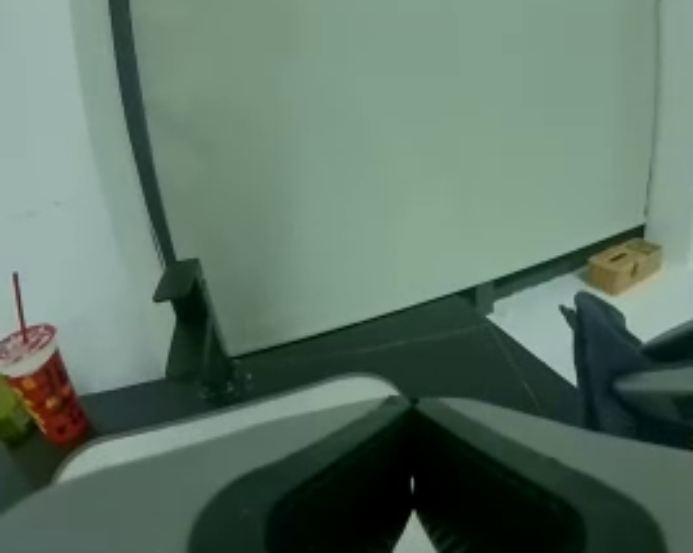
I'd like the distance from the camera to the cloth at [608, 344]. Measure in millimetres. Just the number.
238
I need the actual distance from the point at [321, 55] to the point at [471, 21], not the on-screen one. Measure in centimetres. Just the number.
35.6
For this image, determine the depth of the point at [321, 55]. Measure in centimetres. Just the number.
67.2
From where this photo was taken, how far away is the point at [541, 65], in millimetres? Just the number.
796
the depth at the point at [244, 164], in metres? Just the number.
0.723
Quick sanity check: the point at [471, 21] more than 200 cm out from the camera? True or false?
false
